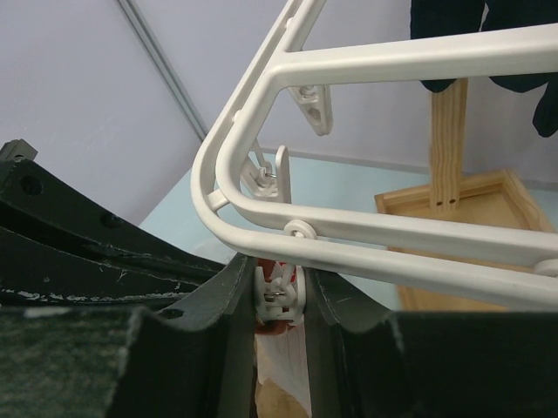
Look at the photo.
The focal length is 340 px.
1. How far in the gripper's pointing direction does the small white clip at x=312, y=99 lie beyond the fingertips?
approx. 8.5 cm
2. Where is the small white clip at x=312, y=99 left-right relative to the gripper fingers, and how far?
1.8 cm right
